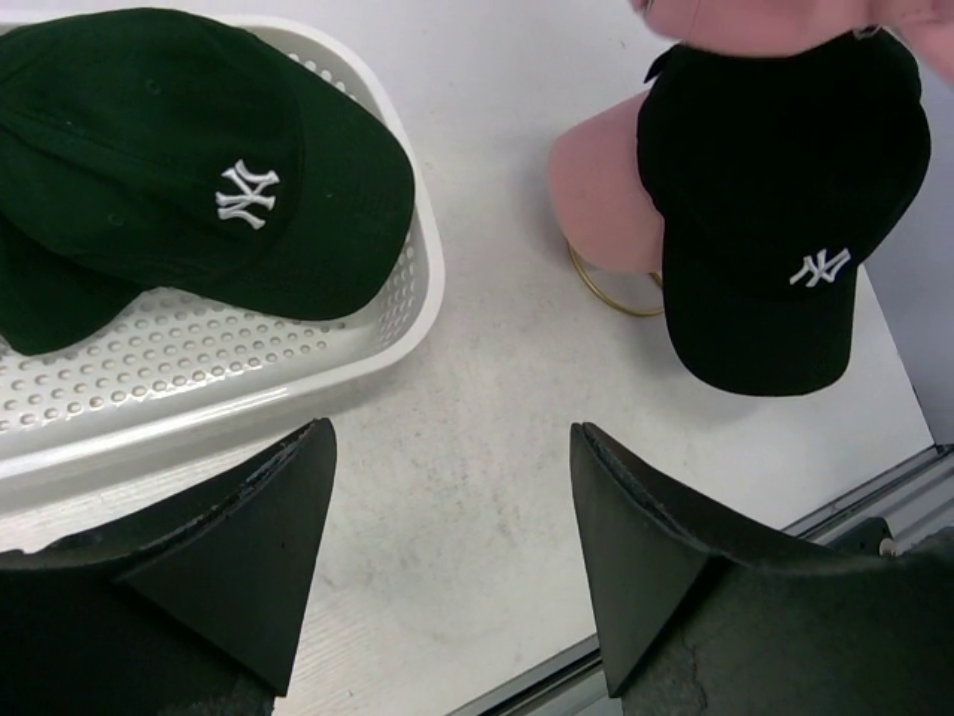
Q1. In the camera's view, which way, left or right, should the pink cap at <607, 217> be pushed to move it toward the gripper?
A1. left

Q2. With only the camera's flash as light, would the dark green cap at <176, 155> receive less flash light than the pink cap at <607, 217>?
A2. no

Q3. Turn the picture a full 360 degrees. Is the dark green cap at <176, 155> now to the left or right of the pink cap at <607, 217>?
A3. left

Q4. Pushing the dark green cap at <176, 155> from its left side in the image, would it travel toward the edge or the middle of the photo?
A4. the middle

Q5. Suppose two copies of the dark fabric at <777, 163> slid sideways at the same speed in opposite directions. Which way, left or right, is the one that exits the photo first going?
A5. right

